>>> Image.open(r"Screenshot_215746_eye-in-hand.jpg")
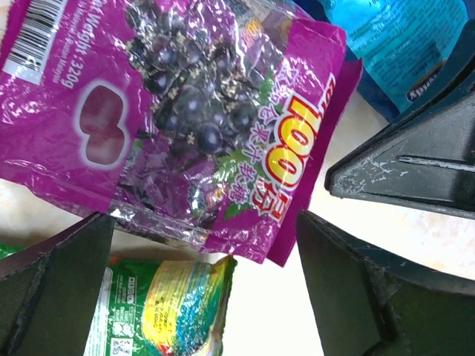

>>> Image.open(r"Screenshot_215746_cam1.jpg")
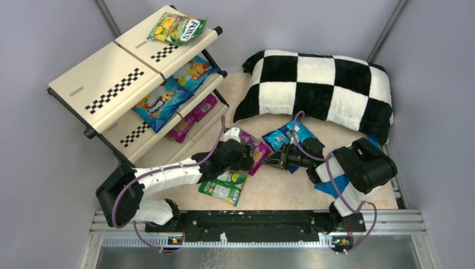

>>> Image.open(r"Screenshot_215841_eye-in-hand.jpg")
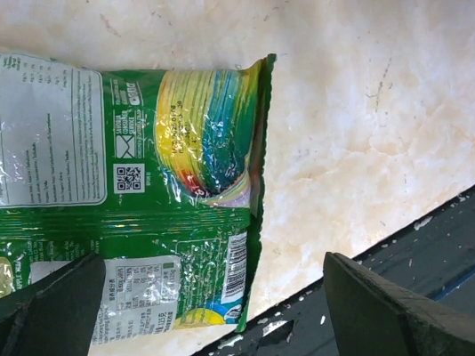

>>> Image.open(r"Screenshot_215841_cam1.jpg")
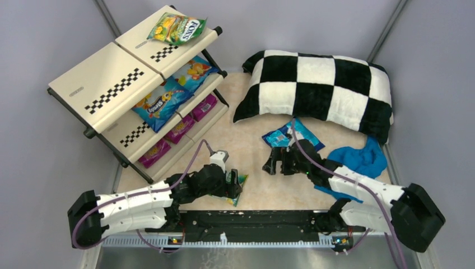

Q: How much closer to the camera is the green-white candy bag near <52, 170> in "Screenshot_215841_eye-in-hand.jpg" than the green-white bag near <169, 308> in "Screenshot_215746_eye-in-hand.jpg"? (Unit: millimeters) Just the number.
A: 39
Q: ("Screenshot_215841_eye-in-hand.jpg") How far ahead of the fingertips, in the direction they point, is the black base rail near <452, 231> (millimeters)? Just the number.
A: 87
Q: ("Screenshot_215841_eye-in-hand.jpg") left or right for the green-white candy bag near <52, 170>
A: left
